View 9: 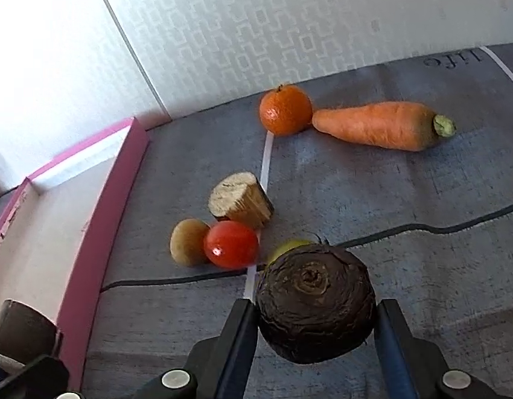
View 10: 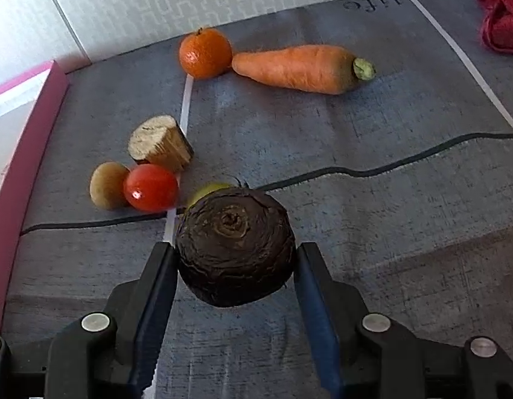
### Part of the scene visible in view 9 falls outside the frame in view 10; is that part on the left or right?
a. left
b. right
a.

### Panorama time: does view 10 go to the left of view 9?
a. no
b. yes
a.

